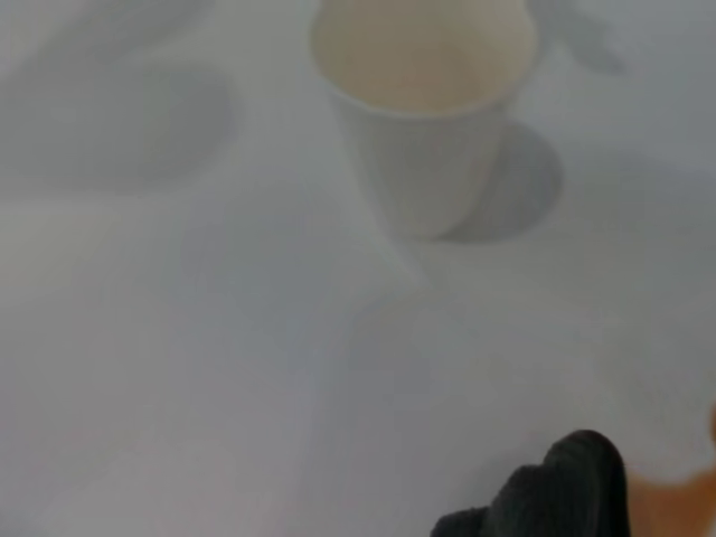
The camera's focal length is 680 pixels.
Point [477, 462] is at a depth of 9.3 inches.
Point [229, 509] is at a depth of 9.1 inches.
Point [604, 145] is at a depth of 11.9 inches.
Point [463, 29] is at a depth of 9.6 inches.
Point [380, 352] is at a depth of 10.1 inches.
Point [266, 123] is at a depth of 12.5 inches.
